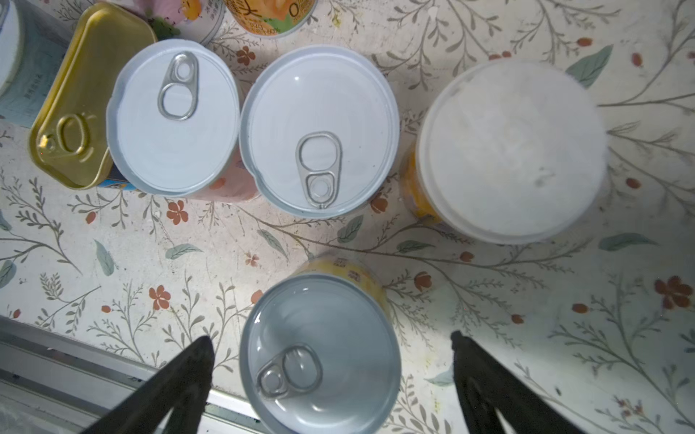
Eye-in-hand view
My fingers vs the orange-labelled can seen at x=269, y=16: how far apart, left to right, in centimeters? Roughly 4 centimeters left.
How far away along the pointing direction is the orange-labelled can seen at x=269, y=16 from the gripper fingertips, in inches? About 5 inches, forward only.
